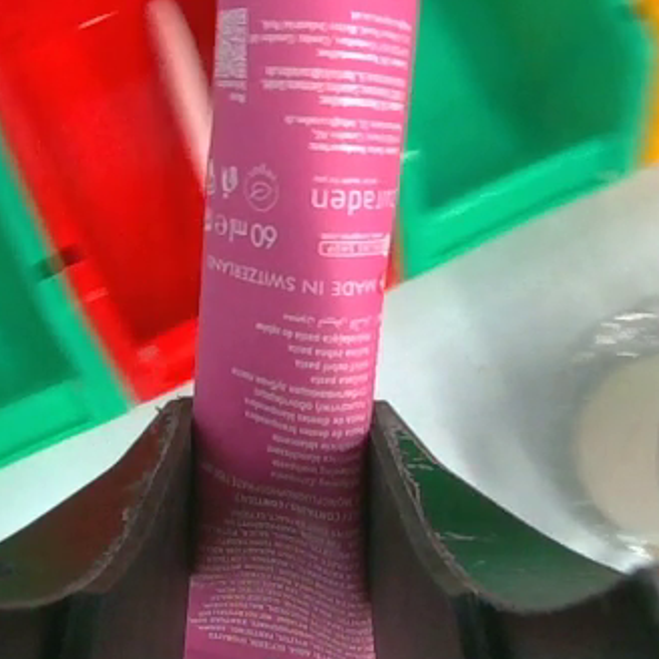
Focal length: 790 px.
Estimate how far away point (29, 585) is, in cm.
6.5
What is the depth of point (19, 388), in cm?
33.9
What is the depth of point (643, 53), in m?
0.31
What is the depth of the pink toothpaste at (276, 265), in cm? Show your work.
True span: about 2.9 cm
Edges: (203, 262), (388, 271)
Span in pixels = sqrt((388 - 203)^2 + (271 - 262)^2) = 185 px
Depth = focal length * true span / span in pixels = 790 * 2.9 / 185 = 12.4 cm
